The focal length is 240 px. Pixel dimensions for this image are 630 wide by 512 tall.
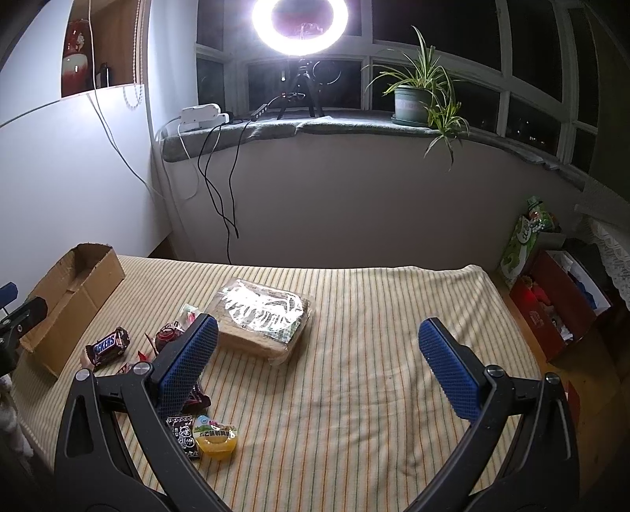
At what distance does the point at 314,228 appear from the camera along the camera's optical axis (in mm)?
681

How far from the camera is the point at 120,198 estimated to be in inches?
19.29

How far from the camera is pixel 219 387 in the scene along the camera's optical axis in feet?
0.696

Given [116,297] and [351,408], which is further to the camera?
[116,297]

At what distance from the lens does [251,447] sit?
0.160 m

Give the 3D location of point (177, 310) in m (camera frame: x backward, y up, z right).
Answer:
(-0.297, -0.088, -0.197)

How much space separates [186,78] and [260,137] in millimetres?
496

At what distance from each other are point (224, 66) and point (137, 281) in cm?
123.8

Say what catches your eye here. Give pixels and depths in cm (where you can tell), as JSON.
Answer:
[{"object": "yellow jelly cup", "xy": [216, 440], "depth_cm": 14.8}, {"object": "ring light", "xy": [300, 25]}, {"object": "wrapped flat packet", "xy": [264, 319], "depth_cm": 25.6}]

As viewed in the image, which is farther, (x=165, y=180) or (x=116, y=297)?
(x=165, y=180)

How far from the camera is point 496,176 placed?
1.779 ft

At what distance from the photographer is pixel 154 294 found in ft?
1.045

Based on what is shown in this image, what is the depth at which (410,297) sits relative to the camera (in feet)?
1.031

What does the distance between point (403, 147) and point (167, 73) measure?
2.563 ft

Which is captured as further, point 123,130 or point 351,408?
point 123,130

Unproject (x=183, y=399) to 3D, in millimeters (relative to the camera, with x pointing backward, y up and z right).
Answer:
(-66, -55, -48)

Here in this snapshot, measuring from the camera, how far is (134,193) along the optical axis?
0.544m

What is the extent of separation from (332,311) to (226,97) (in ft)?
4.268
